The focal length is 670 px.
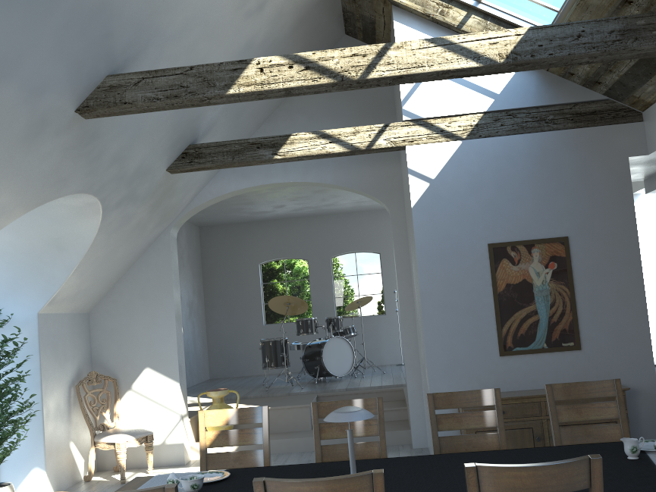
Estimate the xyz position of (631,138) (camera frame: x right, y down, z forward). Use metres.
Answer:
(2.82, -1.00, 6.27)

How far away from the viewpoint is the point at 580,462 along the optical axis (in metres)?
2.28

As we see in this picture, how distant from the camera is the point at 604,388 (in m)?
4.21

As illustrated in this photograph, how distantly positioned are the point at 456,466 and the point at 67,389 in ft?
16.7

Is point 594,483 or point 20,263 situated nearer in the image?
point 594,483

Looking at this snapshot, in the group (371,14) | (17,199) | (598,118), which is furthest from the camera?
(371,14)

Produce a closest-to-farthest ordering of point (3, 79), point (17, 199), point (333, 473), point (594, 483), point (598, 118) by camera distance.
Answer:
point (594, 483)
point (333, 473)
point (3, 79)
point (17, 199)
point (598, 118)

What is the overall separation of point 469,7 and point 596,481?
514 centimetres

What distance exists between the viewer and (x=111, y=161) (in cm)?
560

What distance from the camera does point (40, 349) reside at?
6.65 meters

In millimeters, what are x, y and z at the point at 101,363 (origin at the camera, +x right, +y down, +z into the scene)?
(-2624, 1360, 7761)

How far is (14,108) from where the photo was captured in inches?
162

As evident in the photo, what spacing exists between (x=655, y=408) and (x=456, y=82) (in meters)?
3.51

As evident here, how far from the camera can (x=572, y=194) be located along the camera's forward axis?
20.6 feet

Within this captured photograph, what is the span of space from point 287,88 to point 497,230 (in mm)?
2701

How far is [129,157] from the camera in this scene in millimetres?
5799

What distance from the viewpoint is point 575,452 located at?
3.47 m

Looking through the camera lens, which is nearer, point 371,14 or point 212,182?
point 371,14

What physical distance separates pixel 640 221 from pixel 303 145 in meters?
6.87

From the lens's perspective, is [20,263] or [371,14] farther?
[371,14]

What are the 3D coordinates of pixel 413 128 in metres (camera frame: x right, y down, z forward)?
(0.82, -1.12, 6.45)

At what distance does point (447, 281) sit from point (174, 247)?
3.41 m

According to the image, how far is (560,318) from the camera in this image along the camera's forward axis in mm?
6167
